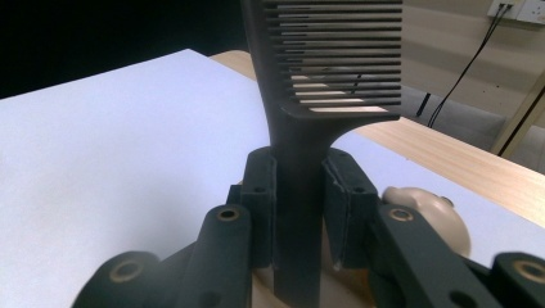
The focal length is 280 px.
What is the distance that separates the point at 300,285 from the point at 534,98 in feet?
4.45

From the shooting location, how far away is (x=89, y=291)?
5.0 centimetres

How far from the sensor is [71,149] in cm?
26.7

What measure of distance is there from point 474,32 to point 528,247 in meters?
1.17

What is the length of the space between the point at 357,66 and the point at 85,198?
227 mm

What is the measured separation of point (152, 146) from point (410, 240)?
255 mm

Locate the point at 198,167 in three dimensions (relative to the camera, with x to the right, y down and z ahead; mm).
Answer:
(-64, 12, 244)

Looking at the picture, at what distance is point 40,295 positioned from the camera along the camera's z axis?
16.1 centimetres

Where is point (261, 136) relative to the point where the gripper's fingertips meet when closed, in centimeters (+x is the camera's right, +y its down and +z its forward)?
(-1.9, -2.3, 16.6)

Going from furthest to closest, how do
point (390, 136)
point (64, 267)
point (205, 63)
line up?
point (205, 63)
point (390, 136)
point (64, 267)

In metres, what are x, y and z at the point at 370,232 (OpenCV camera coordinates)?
(0.026, 0.021, 0.072)

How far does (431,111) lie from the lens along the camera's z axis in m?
1.57

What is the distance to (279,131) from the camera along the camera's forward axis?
0.09 metres

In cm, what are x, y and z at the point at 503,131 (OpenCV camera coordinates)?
(97.8, -9.3, 117.2)

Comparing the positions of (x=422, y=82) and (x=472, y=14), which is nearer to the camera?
(x=472, y=14)

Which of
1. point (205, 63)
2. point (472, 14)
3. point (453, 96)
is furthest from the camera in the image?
point (453, 96)

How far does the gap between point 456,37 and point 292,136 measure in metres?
1.32

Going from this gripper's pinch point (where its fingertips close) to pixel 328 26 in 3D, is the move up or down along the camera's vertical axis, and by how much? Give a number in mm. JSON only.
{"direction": "up", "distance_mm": 44}

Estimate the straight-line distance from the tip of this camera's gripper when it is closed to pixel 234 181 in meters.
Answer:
0.13

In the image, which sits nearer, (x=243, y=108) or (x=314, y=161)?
(x=314, y=161)

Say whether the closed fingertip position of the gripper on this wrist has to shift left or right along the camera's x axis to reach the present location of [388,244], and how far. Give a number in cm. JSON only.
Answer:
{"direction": "right", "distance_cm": 1.7}

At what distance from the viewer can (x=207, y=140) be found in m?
0.28

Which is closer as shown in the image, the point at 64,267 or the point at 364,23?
the point at 364,23

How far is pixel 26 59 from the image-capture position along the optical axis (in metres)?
0.49

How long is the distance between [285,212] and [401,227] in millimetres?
40

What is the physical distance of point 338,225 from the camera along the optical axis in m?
0.08

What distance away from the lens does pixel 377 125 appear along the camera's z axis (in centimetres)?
33.4
